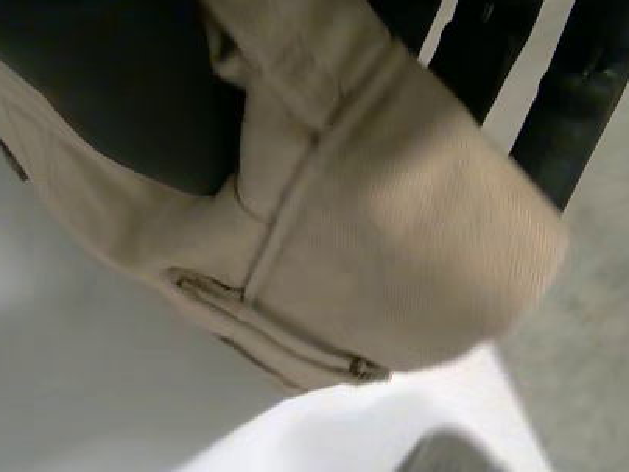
Q1. What is the depth value of pixel (150, 373)?
A1. Approximately 31.9 cm.

Q2. Camera-to-pixel (425, 424) range?
A2. Approximately 51.2 cm.

Q3. Give the depth of pixel (260, 391) relative to the camera.
A3. Approximately 37.5 cm.

Q4. camera to pixel (101, 271) longer than camera to pixel (600, 385)?
A4. No.

Q5. Please verify whether the lens is less than 10 cm from pixel (95, 396).
A5. No.

Q6. What depth does the camera see pixel (128, 313) at?
A6. Approximately 32.4 cm.

Q7. Kindly provide the distance between pixel (95, 396) and pixel (600, 385).
A7. Approximately 56.6 cm.

Q8. Can you estimate how far pixel (260, 391) is from pixel (150, 373)?
A8. Approximately 8.0 cm.

